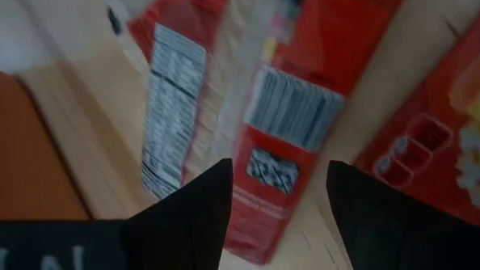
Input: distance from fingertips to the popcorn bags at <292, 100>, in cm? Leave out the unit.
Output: 3.0
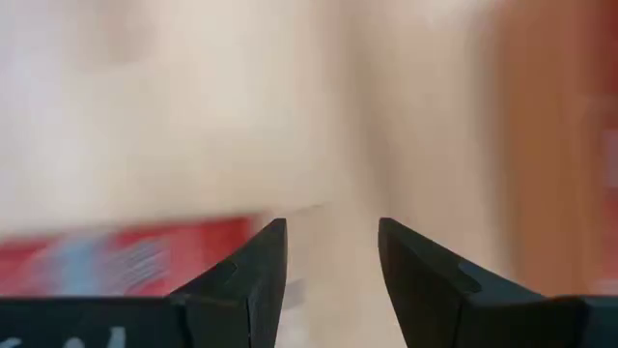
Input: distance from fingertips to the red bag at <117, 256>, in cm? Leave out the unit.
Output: 13.8
